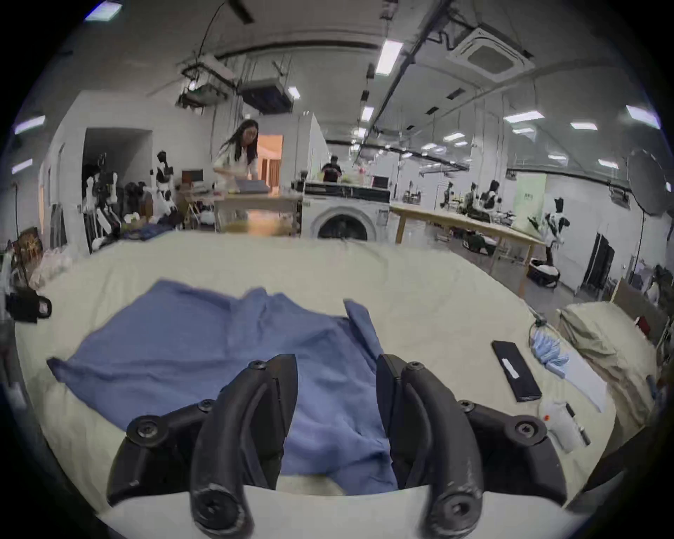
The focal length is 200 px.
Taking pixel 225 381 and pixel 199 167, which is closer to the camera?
pixel 225 381

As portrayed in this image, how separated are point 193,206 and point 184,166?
5.290 ft

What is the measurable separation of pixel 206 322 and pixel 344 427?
305 millimetres

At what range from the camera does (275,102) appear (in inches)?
157.95

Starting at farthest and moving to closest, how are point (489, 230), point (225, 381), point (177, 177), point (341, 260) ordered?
point (177, 177)
point (489, 230)
point (341, 260)
point (225, 381)

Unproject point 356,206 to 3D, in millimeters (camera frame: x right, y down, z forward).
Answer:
(131, -414, 1264)

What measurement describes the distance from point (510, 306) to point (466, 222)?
976 mm

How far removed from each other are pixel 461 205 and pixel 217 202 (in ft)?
21.16

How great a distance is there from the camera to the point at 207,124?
4.10m

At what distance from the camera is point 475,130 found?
4375 mm

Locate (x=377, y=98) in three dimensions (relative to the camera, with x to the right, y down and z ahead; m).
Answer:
(1.724, -7.276, 6.299)

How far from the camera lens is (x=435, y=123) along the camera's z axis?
20.678ft

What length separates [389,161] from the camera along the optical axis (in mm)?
7016

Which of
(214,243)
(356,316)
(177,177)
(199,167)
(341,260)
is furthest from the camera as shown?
(199,167)

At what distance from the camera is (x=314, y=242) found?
35.11 inches

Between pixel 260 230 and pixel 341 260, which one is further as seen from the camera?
pixel 260 230

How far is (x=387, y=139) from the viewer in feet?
23.53

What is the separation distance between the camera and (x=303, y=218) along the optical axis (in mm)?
1306

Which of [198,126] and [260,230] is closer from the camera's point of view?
[260,230]

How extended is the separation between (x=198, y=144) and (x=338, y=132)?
18.715 feet

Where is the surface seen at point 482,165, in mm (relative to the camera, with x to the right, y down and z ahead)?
(4435, -3170, 4493)

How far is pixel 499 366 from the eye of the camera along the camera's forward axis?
0.892ft

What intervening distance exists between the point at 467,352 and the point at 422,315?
0.449ft
